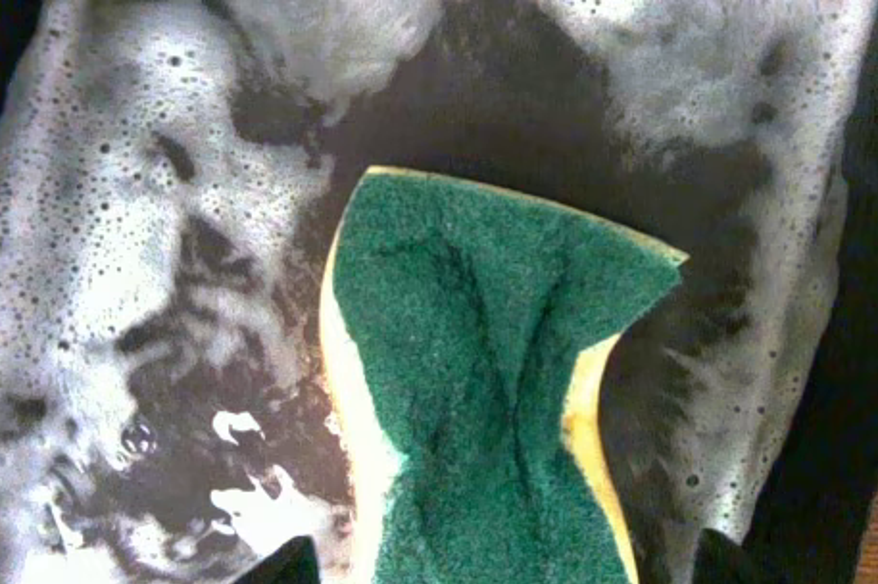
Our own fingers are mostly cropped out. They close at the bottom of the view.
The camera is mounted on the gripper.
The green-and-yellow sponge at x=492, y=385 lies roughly 0.031 meters from the fingertips.
